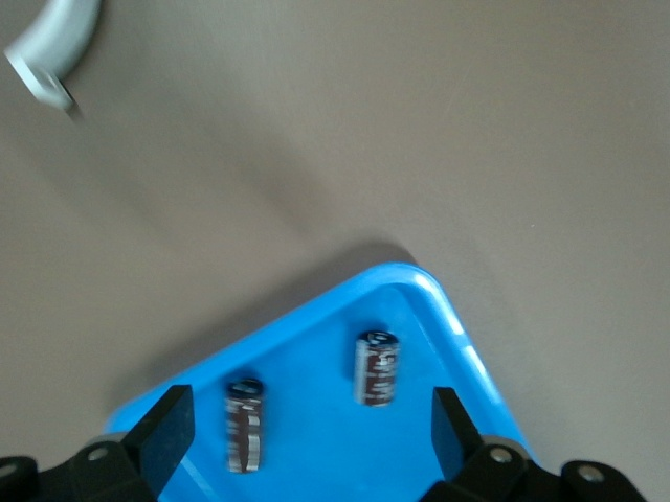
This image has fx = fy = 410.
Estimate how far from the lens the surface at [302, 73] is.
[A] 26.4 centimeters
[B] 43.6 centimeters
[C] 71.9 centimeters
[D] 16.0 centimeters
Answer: [A]
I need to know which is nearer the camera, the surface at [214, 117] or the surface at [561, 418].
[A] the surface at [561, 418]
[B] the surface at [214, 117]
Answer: [B]
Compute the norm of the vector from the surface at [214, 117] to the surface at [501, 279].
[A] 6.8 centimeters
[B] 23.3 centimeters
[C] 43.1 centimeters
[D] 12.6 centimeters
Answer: [B]
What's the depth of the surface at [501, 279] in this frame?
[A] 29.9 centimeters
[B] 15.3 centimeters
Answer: [A]
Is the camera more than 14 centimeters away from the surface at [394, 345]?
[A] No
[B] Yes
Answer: [B]
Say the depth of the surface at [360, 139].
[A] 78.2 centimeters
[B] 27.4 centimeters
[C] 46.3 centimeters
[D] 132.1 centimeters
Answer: [B]
